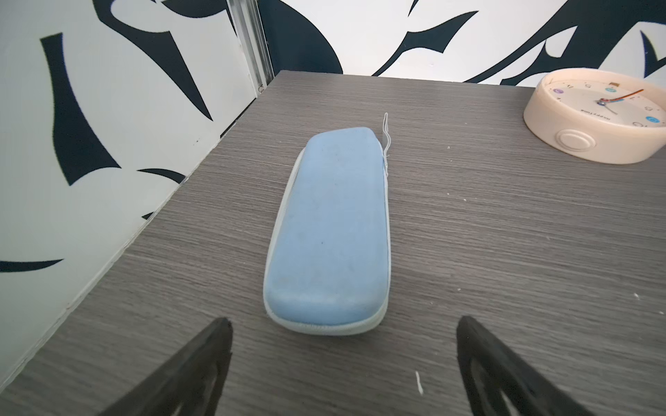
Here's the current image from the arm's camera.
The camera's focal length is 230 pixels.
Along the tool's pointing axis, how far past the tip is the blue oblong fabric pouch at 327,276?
About 0.041 m.
